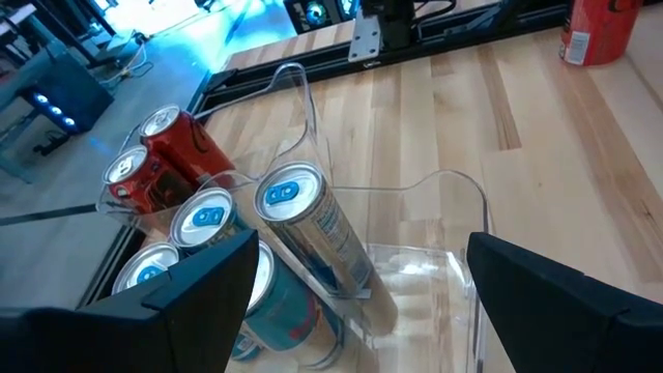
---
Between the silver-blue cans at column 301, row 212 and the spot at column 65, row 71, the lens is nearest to the silver-blue cans at column 301, row 212.
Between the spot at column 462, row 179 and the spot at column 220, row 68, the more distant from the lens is the spot at column 220, row 68.
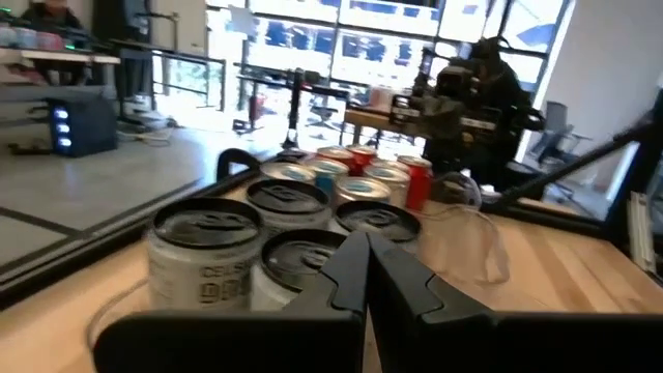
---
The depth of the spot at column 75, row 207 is 1.929 m.
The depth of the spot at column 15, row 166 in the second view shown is 2.295 m.
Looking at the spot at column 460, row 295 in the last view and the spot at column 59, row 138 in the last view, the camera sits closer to the spot at column 460, row 295 in the last view.
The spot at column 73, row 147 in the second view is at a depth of 2.623 m.
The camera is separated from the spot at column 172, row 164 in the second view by 2.744 m.
